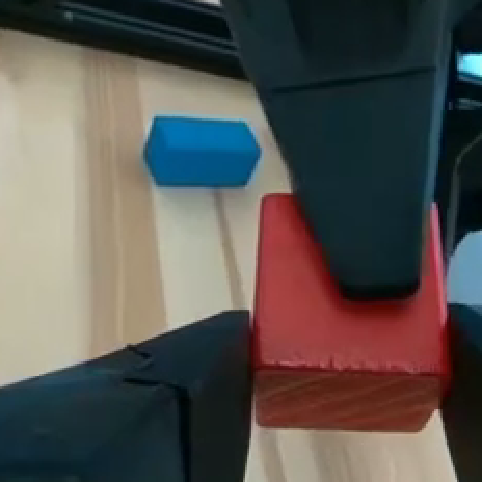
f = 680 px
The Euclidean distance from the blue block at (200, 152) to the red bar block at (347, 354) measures 30.4 cm.
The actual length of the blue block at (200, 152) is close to 6.9 cm.
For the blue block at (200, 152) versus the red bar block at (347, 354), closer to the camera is the red bar block.
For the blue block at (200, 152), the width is 3.9 cm.
